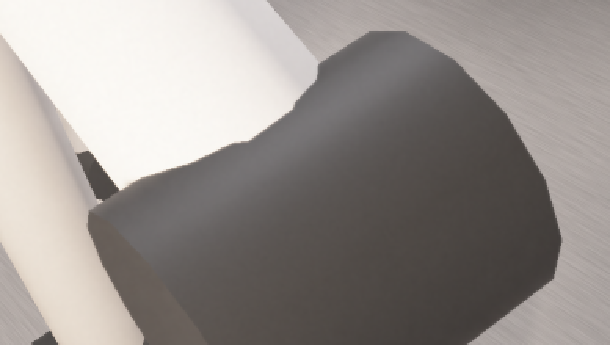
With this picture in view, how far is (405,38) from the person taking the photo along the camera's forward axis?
0.260 meters

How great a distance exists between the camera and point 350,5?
1203 millimetres

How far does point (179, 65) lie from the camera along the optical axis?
25.0 centimetres

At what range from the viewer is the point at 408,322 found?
0.780 ft

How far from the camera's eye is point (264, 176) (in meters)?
0.235

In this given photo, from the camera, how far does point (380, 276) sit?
232 mm

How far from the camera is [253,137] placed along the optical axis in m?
0.245

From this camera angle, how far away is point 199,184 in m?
0.238

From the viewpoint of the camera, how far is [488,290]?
0.813ft
